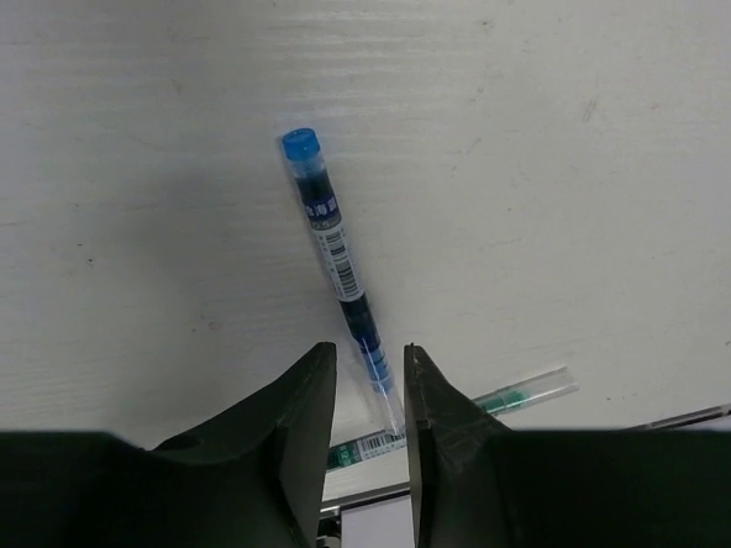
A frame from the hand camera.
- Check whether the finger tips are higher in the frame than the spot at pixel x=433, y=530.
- Yes.
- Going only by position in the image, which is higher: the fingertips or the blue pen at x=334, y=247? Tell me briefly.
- In the image, the blue pen at x=334, y=247 appears higher than the fingertips.
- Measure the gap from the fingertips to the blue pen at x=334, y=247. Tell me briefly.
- Something like 3.5 centimeters.
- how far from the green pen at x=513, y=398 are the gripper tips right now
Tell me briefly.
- 11.6 centimeters in a straight line.
